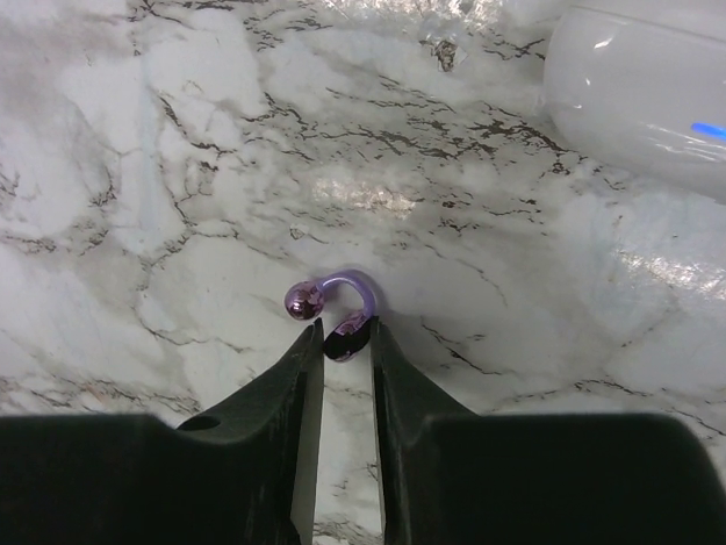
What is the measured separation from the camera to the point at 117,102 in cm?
15.6

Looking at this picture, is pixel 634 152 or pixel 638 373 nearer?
pixel 634 152

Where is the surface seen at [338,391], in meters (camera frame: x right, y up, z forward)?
(-0.009, -0.045, 0.171)

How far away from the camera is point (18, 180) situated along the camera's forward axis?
19.1cm

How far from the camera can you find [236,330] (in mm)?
178

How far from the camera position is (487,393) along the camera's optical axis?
0.148 metres

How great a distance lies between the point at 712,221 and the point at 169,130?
0.159 metres

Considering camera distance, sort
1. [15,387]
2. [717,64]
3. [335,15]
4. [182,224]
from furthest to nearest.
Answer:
[15,387], [182,224], [335,15], [717,64]

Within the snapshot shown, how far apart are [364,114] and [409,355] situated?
78 mm

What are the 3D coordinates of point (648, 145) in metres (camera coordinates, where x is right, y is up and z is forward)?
(0.055, 0.024, 0.086)

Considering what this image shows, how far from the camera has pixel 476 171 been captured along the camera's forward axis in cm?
12.2

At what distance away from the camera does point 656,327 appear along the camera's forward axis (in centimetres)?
12.0

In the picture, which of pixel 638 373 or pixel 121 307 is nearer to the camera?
pixel 638 373

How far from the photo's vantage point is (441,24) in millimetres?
111

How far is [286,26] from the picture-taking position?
12.5cm

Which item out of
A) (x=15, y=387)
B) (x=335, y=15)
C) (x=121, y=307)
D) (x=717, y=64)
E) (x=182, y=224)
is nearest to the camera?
(x=717, y=64)

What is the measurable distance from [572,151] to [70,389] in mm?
262

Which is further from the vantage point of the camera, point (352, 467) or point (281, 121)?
point (352, 467)

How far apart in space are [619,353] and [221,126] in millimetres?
138

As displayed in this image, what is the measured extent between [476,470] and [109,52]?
172 millimetres

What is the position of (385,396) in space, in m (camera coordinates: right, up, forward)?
(0.004, -0.025, 0.091)

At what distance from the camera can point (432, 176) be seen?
127 millimetres
